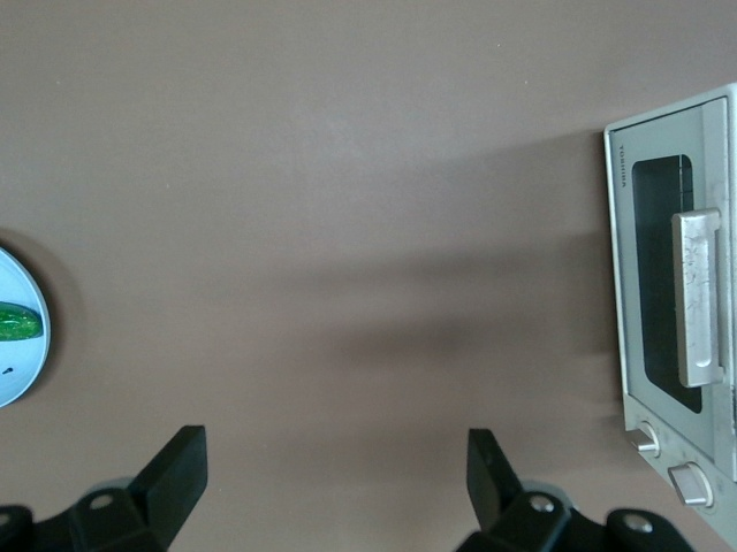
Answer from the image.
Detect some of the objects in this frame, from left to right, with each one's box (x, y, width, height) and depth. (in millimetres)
light blue plate: [0, 248, 51, 159], 540 mm
green cucumber: [0, 302, 43, 40], 511 mm
white toaster oven: [605, 84, 132, 463], 434 mm

